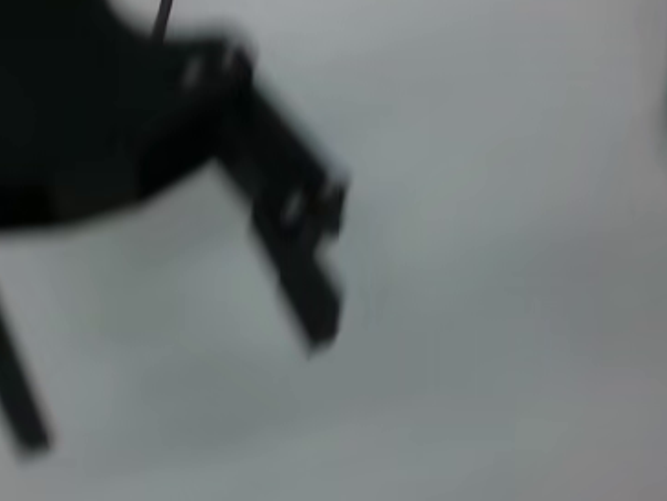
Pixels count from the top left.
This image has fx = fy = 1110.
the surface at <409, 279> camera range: 37.3 cm
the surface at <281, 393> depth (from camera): 35.2 cm
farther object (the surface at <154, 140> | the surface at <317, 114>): The surface at <317, 114>
